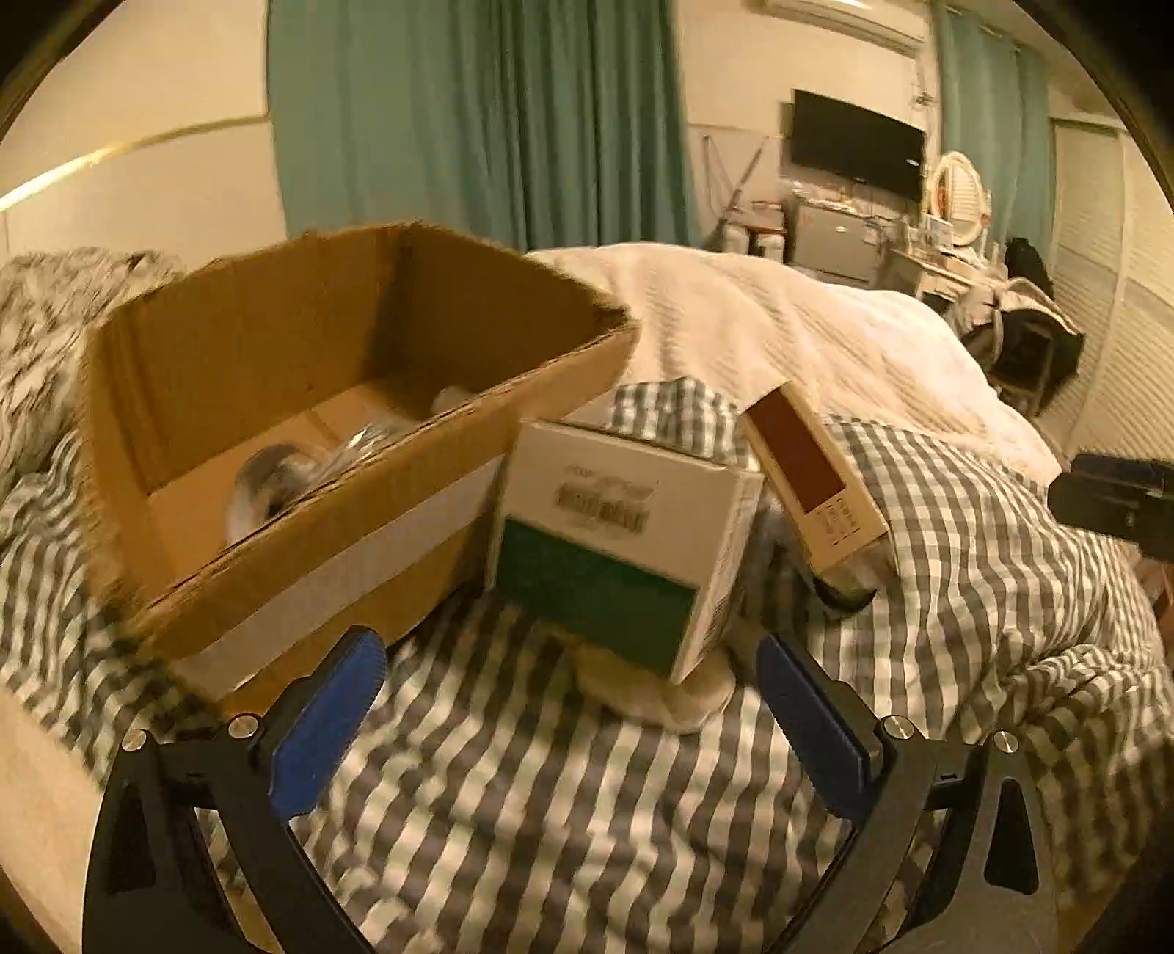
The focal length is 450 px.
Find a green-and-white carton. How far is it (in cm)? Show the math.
Pixel: (617, 544)
Edges: (587, 644), (644, 443)
Size in pixels = sqrt((644 - 587)^2 + (644 - 443)^2) = 209 px
Actual size ≈ 7.1 cm
Distance = focal length * actual size / size in pixels = 450 * 7.1 / 209 = 15.3 cm
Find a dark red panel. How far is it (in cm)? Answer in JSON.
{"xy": [808, 470], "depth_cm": 14.9}
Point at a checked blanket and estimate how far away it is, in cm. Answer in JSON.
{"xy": [514, 800], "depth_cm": 15.0}
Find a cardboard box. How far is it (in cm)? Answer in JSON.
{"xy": [309, 412], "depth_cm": 29.9}
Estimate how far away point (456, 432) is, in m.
0.140
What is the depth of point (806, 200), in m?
1.448
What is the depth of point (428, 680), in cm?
19.6
